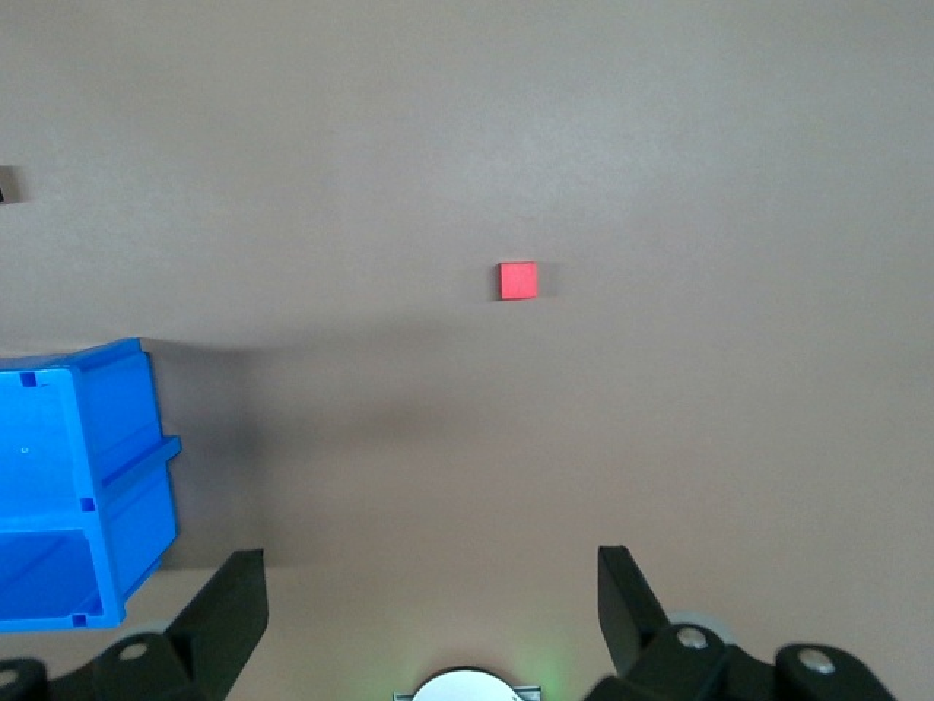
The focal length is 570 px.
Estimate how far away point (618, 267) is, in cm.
59.7
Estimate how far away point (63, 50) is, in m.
0.555
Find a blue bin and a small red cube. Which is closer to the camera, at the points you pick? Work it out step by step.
Blue bin: at (85, 451), depth ≈ 47.9 cm
Small red cube: at (517, 276), depth ≈ 56.8 cm
Compare the depths: 47.9 < 56.8
Answer: blue bin
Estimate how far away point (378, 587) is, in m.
0.678
